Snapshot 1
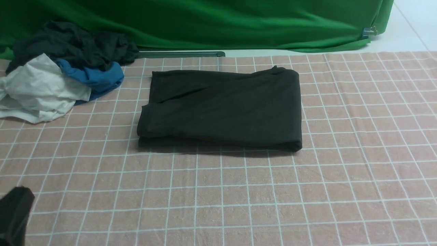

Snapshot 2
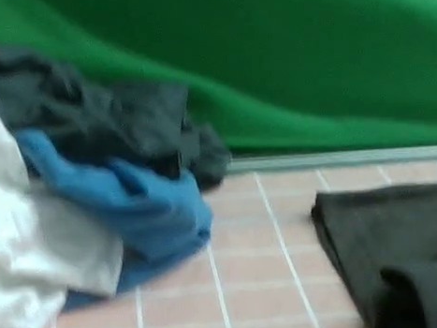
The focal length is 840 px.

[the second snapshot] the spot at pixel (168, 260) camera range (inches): 20.1
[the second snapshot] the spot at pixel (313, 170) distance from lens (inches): 25.6
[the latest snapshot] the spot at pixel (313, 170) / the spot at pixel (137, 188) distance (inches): 8.4
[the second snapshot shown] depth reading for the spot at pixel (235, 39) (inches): 25.4
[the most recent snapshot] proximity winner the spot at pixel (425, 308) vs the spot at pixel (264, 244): spot at pixel (425, 308)
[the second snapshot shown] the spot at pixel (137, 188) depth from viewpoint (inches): 18.7
